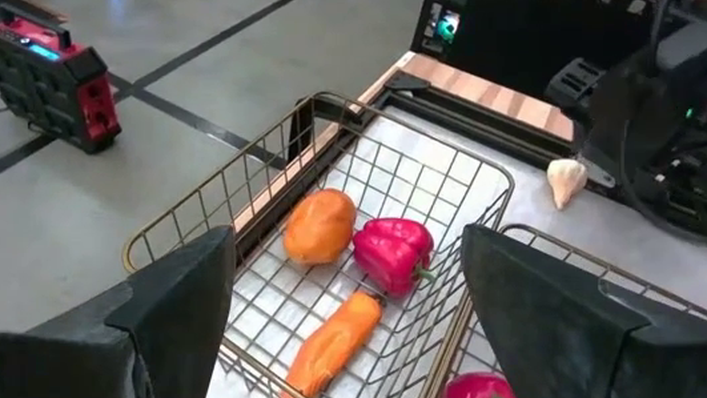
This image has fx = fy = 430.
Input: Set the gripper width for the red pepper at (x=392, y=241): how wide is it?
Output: About 7.1 centimetres.
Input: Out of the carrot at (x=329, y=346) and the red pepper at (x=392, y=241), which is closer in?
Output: The carrot.
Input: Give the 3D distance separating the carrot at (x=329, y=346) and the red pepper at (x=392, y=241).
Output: About 11.4 centimetres.
